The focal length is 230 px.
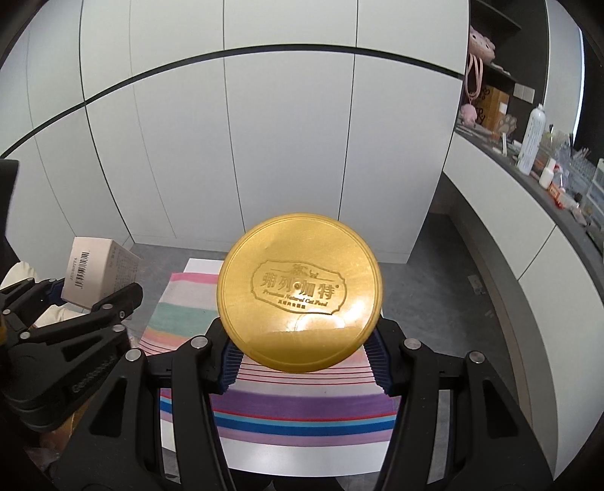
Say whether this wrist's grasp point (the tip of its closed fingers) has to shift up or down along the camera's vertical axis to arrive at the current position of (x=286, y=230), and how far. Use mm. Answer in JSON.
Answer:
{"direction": "up", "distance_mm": 40}

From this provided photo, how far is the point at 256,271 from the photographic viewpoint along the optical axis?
0.078 metres

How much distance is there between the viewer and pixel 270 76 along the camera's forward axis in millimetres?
684

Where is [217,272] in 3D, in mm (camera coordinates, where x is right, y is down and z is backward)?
(-245, 97, -630)

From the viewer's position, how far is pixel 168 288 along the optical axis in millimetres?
578

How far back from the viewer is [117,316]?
103 millimetres

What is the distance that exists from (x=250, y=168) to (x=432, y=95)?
2.652ft

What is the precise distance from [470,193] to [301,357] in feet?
2.830

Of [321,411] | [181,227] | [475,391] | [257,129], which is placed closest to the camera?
[475,391]

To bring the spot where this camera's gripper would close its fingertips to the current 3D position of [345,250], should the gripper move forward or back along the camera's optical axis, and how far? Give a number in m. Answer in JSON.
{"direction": "back", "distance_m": 0.049}

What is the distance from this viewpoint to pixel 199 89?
71.0 cm

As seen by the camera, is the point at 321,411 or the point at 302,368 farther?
the point at 321,411

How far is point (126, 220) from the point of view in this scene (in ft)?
3.976

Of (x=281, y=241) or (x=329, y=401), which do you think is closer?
(x=281, y=241)

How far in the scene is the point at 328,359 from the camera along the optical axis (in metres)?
0.066

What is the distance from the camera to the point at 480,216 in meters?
0.599

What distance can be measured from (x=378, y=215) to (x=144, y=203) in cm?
128.4

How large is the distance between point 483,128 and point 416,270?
0.906 meters

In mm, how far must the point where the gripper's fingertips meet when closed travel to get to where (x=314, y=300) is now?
59

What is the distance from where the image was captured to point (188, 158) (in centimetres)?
92.3

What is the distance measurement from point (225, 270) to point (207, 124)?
95.4 centimetres

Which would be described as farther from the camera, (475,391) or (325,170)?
(325,170)

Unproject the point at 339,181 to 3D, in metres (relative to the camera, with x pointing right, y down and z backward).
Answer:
(0.158, -0.244, -0.963)

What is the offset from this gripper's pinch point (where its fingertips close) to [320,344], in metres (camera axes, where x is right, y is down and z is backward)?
(0.004, -0.003, 0.061)

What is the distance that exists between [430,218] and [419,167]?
2.928 ft

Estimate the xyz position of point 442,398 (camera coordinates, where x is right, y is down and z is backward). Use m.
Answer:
(0.598, 0.684, -0.683)

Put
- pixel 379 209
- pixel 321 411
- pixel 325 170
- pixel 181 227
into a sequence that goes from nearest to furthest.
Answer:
pixel 321 411, pixel 325 170, pixel 379 209, pixel 181 227
